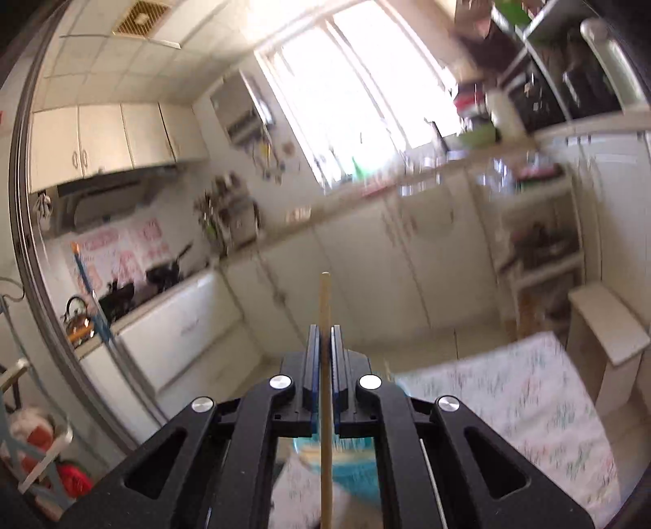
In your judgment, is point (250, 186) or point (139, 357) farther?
point (250, 186)

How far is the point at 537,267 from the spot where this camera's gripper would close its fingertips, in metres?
0.898

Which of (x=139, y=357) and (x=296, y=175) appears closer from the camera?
(x=139, y=357)

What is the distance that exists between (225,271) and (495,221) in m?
1.416

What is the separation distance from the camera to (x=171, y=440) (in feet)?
0.153

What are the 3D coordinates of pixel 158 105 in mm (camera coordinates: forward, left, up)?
(1335, 1361, 1361)

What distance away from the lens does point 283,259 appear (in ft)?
4.185

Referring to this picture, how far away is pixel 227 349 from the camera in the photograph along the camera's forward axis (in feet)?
4.480

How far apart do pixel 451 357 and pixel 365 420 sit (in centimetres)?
109.7

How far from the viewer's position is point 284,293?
1355mm

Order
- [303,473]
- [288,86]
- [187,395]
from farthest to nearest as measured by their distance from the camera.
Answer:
[288,86] > [187,395] > [303,473]

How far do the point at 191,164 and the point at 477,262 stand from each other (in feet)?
6.686

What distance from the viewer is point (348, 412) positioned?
6.7 centimetres

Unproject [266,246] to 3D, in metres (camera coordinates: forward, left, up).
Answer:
(1.284, 0.317, 0.139)

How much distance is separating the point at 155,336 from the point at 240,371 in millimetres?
603

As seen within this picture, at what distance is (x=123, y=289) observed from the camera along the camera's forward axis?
104.8 cm

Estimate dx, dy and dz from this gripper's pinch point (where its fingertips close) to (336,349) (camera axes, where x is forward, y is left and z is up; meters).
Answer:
(-0.027, -0.003, 0.004)

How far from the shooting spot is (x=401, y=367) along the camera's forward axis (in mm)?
1064

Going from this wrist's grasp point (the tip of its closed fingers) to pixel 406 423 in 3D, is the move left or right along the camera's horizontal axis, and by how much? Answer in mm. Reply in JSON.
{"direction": "right", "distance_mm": 20}

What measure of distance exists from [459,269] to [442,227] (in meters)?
0.242

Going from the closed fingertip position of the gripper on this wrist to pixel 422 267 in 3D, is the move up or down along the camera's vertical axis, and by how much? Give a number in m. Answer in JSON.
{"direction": "up", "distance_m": 0.064}

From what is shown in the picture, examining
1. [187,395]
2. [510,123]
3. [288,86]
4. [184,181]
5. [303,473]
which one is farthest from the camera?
[184,181]

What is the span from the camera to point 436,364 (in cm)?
97.1

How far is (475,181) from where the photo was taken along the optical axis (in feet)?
2.502

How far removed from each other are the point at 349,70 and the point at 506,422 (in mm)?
1880

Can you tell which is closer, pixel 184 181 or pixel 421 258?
pixel 421 258

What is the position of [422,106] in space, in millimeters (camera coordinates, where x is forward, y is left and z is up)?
(1212, -589, 1028)
